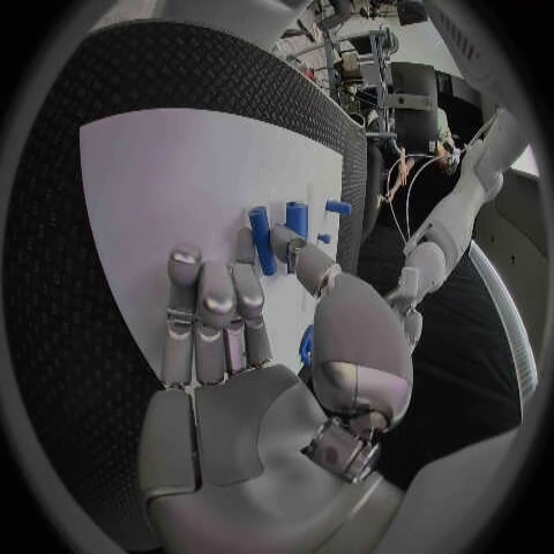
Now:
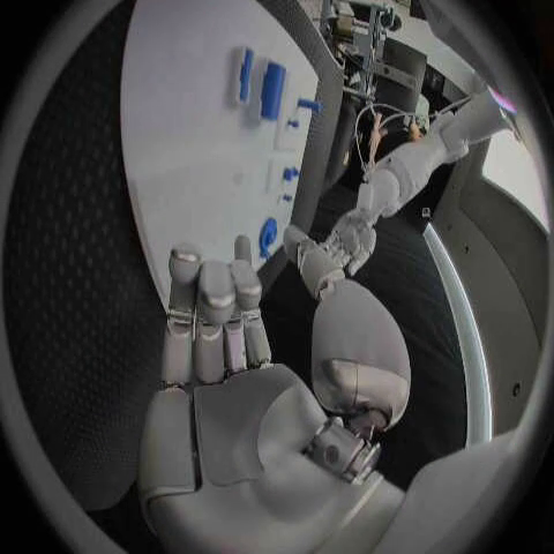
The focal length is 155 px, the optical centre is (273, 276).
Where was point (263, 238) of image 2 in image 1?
[304, 347]
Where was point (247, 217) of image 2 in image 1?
[285, 343]
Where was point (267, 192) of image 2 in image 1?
[303, 310]
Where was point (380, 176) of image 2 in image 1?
[423, 253]
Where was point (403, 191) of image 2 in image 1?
[448, 259]
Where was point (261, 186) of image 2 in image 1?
[297, 310]
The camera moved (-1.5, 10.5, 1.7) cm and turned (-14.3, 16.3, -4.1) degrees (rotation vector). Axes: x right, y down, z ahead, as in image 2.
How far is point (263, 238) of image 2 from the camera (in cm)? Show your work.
In image 1: (304, 347)
Lens distortion: too large to triangulate
Estimated depth ≈ 31.7 cm
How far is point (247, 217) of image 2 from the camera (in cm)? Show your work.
In image 1: (285, 343)
Lens distortion: too large to triangulate
Estimated depth ≈ 25.0 cm
